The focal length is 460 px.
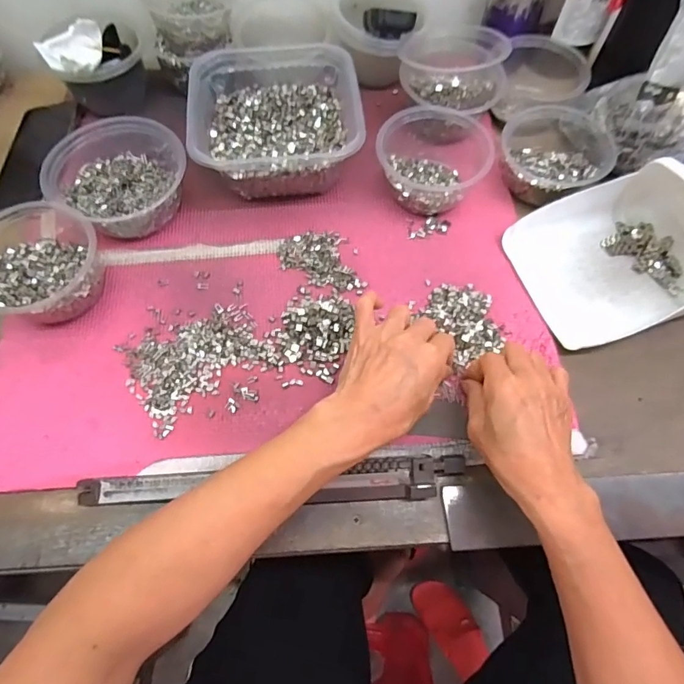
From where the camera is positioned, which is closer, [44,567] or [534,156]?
[44,567]

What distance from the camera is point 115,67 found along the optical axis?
519mm

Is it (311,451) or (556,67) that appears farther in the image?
(556,67)

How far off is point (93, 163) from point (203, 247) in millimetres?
152

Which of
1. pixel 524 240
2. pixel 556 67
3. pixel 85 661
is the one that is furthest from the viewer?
pixel 556 67

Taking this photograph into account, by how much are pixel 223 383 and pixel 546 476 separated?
0.894 feet

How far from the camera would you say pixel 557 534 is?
0.983 feet

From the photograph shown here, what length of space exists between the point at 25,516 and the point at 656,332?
0.594m

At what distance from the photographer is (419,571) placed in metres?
1.021

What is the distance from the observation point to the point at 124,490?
0.371 metres

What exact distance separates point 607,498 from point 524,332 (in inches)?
6.21

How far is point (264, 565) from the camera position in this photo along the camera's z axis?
0.569m

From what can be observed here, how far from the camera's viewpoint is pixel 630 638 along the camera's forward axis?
0.280m

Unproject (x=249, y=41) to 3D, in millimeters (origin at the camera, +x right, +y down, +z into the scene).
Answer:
(-113, -367, 556)

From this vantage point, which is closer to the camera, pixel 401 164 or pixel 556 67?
pixel 401 164

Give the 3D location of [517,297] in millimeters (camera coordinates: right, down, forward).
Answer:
(175, -45, 454)

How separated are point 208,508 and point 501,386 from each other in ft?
0.725

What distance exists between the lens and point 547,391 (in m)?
0.337

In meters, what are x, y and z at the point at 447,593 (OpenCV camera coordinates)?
(0.217, 0.518, 0.940)

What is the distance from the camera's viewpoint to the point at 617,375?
43.1cm

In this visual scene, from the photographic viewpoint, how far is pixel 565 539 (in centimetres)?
29.7

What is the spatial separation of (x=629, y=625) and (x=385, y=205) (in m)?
0.412

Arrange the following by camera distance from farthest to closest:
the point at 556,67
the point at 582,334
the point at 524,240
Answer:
the point at 556,67, the point at 524,240, the point at 582,334
